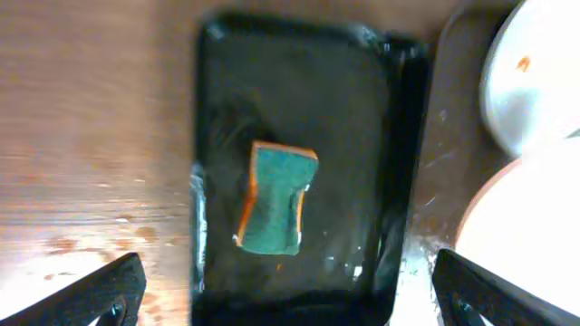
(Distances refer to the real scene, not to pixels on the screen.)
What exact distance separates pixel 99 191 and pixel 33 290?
0.351ft

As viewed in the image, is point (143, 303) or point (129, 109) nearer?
point (129, 109)

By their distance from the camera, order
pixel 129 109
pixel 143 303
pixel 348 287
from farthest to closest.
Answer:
1. pixel 348 287
2. pixel 143 303
3. pixel 129 109

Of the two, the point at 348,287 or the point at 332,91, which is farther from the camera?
the point at 348,287

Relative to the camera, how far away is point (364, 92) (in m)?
0.277

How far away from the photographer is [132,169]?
255 mm

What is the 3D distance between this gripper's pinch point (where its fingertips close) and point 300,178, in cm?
16.0

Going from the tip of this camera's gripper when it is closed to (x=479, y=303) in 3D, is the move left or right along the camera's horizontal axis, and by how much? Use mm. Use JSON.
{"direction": "right", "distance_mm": 48}

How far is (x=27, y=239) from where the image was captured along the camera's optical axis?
0.250 metres

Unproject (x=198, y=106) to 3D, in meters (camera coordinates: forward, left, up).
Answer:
(0.251, 0.079, 0.049)

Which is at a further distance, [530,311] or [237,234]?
[237,234]

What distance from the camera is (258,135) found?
0.876 ft

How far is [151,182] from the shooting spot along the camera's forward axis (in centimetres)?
25.9

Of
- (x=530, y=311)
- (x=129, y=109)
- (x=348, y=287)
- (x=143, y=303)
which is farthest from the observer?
(x=348, y=287)

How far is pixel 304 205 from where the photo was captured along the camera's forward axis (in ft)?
0.941

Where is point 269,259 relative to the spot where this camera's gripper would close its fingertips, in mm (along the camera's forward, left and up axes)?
(195, 20, -61)

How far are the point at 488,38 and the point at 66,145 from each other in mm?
405

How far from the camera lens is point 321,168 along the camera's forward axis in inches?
11.14

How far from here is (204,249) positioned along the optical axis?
276 millimetres

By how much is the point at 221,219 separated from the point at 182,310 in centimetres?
10.0

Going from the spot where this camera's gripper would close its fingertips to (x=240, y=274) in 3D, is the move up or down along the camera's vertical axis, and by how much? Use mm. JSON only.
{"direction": "down", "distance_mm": 75}

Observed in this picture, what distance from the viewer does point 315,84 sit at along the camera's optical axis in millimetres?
268

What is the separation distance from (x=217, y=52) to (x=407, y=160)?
7.80 inches

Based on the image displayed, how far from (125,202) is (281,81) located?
6.87 inches

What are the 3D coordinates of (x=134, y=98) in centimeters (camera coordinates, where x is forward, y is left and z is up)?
(24.6, 13.2, 5.5)

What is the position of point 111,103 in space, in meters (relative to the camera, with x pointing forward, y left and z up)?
(0.244, 0.150, 0.050)

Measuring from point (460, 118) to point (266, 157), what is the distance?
8.18 inches
